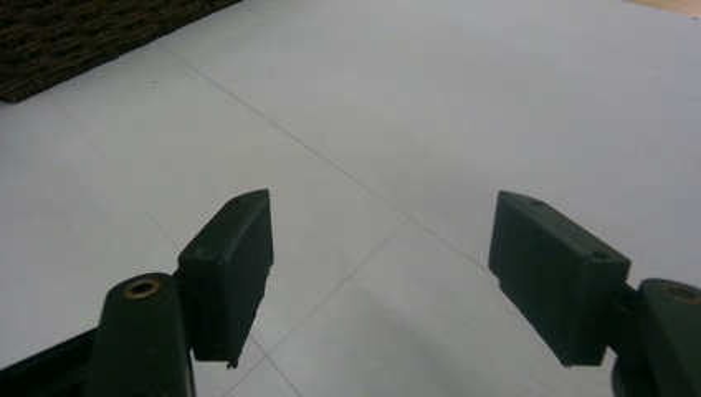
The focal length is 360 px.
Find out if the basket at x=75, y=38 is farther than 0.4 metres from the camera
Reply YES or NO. NO
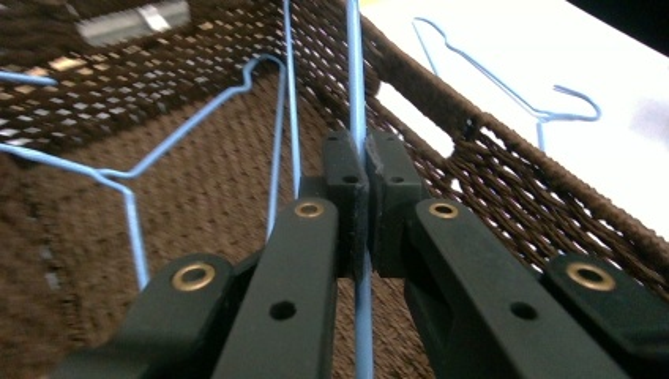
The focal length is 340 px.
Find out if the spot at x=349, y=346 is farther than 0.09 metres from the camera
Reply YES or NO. YES
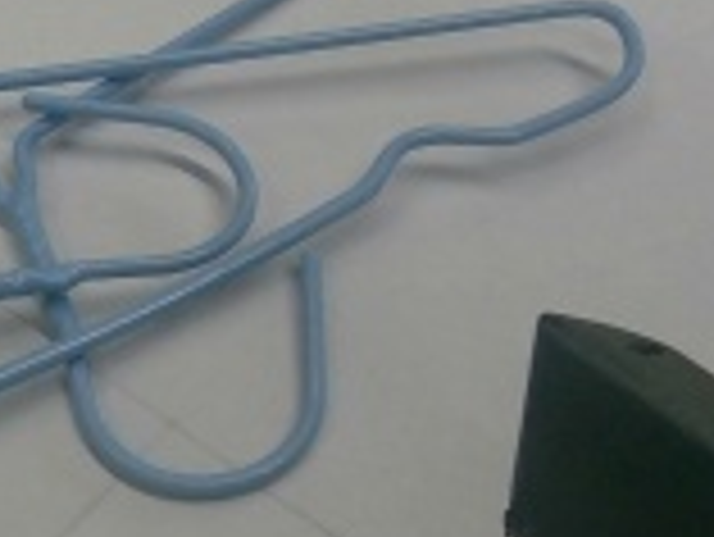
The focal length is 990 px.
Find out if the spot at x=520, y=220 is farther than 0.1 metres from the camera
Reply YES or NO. YES
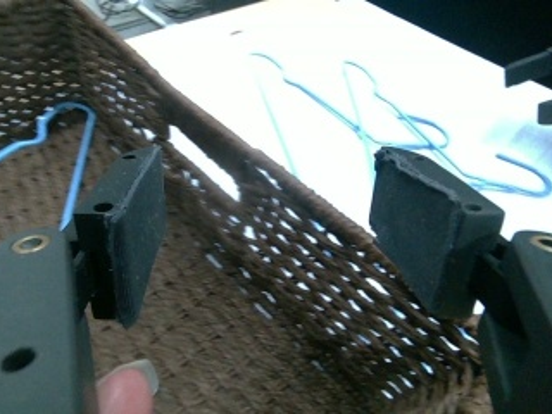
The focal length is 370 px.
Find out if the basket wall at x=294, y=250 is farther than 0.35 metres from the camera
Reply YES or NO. NO
